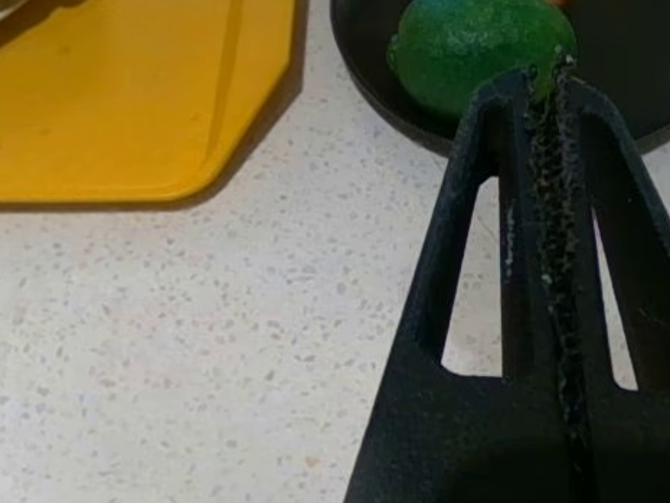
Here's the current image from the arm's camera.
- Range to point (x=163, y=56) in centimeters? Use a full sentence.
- Point (x=163, y=56) sits 47.6 cm from the camera.
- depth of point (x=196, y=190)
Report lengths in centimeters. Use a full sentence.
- Point (x=196, y=190) has a depth from the camera of 41.9 cm.
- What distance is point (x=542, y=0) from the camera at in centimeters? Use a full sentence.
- Seen from the camera, point (x=542, y=0) lies at a depth of 39.6 cm.
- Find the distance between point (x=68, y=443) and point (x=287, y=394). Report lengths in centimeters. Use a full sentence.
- The distance from point (x=68, y=443) to point (x=287, y=394) is 8.4 cm.
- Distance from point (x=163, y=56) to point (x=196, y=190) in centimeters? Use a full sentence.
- A straight line from point (x=196, y=190) to point (x=163, y=56) would be 9.6 cm long.
